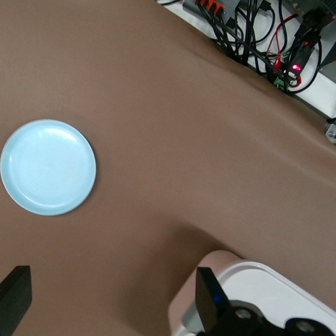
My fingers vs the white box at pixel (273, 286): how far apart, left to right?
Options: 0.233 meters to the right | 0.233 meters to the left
0.233 meters to the right
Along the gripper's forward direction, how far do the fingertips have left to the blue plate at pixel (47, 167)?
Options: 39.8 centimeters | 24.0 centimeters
39.8 centimeters
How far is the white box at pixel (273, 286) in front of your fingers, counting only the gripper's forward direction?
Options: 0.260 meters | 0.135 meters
0.260 meters
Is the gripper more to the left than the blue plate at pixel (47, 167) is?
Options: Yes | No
No
